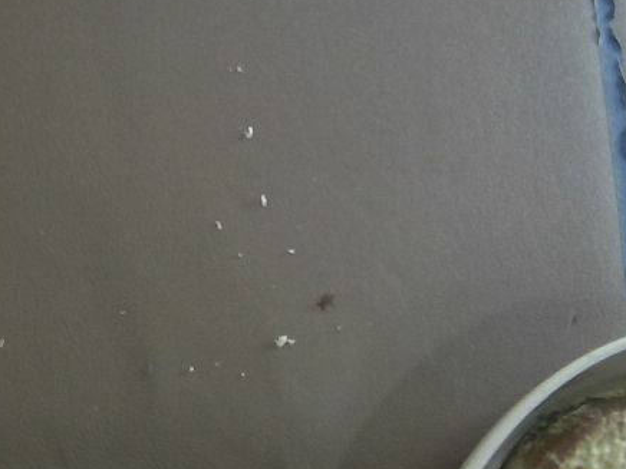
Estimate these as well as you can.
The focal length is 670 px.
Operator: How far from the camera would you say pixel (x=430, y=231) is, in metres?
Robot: 0.198
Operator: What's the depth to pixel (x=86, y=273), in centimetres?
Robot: 16.5
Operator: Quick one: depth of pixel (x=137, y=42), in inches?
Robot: 7.0
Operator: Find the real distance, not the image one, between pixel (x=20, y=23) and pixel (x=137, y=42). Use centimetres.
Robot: 2.9
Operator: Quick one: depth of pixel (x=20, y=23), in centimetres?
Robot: 16.8
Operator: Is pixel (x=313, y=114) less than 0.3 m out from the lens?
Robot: yes
